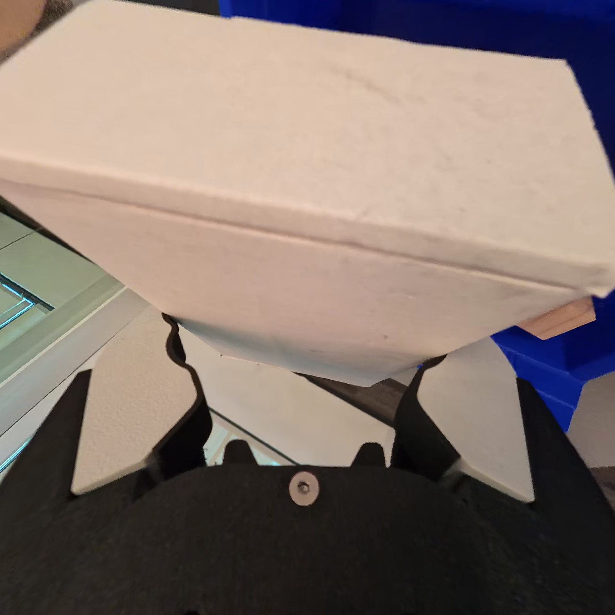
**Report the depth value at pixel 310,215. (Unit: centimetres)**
Approx. 3.7 centimetres.

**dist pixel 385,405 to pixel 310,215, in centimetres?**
Approx. 256.7 centimetres.

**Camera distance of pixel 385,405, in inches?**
Approx. 91.9 inches.

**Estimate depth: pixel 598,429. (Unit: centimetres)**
Approx. 31.8 centimetres.

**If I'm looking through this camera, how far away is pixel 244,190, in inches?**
Approx. 1.4 inches.

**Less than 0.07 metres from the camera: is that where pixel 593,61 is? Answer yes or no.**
No.

